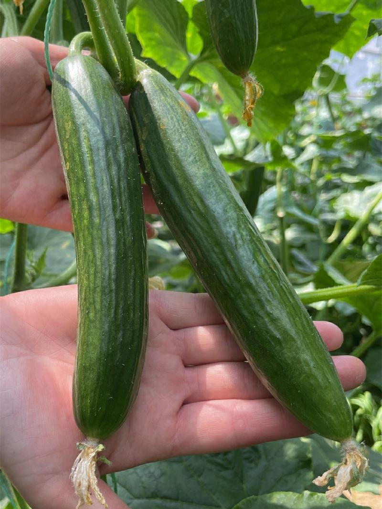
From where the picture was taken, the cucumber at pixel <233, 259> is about 331 mm away.
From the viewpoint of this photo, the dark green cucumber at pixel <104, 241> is 321 mm away.
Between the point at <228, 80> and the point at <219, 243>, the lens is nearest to the point at <219, 243>.
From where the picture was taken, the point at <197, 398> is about 362 mm away.
